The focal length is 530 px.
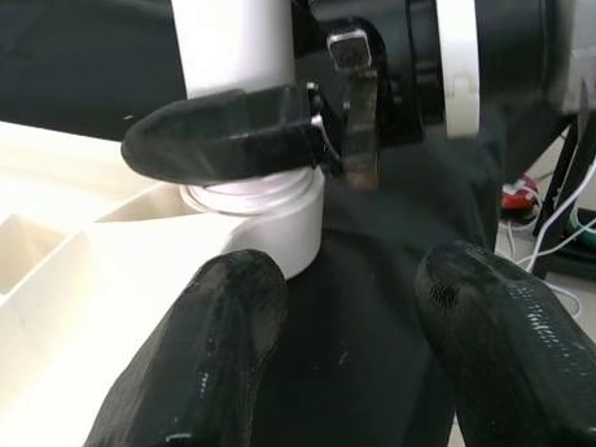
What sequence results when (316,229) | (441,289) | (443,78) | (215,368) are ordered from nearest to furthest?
(215,368) < (441,289) < (443,78) < (316,229)

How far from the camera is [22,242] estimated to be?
202 mm

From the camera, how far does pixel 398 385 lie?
0.607 feet

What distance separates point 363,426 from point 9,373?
0.358ft

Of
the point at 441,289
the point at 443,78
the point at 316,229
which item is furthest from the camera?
the point at 316,229

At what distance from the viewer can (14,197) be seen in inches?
8.23

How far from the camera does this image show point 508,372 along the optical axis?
0.211 ft

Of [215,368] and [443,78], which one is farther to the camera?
[443,78]

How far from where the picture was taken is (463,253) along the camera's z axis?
0.295 ft

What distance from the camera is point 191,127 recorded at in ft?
0.518

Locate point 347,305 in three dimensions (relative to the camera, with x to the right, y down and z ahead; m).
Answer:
(0.020, 0.033, 0.213)

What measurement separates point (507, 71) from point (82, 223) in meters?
0.149

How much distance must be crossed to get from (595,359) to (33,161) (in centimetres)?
20.4

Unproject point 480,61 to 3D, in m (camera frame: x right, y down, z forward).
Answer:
(0.047, -0.042, 0.137)

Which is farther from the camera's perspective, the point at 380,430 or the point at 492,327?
the point at 380,430

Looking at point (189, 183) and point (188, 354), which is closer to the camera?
point (188, 354)

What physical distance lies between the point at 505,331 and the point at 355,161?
7.7 centimetres

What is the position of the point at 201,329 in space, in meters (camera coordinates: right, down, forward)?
(-0.012, 0.013, 0.067)

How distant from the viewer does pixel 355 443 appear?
17.0 centimetres

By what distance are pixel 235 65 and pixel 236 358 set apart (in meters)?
0.129

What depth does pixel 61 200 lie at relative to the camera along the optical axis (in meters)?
0.204

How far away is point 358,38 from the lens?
0.141 metres

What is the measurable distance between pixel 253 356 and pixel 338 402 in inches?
4.47
